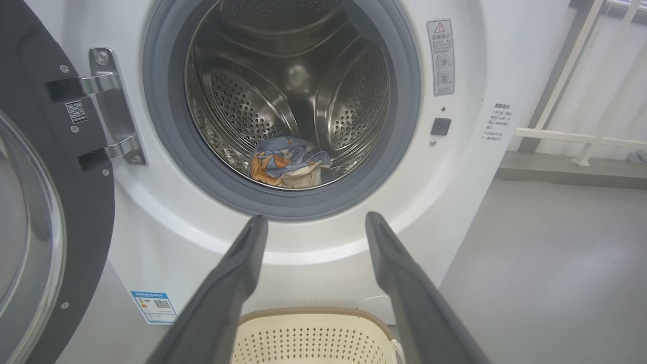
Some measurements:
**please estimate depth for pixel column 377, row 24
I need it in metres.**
0.245 m

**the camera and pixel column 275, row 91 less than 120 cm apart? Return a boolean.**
True

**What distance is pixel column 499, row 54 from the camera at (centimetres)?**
25.2 cm

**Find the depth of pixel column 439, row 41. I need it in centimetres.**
25.7 cm

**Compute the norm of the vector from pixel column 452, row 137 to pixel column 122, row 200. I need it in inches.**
17.5 in

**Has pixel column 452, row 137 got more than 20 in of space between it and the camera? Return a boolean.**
False

